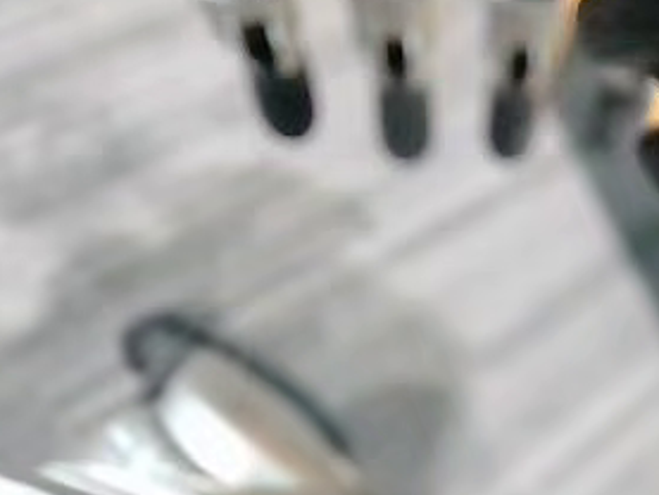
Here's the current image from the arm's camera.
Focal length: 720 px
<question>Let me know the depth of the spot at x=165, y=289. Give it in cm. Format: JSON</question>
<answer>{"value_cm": 55.8}</answer>
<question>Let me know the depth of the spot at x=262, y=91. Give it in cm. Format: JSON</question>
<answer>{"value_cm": 16.0}</answer>
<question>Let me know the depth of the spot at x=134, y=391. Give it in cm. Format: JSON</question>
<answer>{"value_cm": 54.4}</answer>
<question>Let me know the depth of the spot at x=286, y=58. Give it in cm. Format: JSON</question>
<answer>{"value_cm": 15.1}</answer>
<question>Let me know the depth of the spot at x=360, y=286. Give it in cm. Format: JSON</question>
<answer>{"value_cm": 58.9}</answer>
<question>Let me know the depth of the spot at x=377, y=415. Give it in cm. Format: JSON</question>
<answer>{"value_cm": 58.0}</answer>
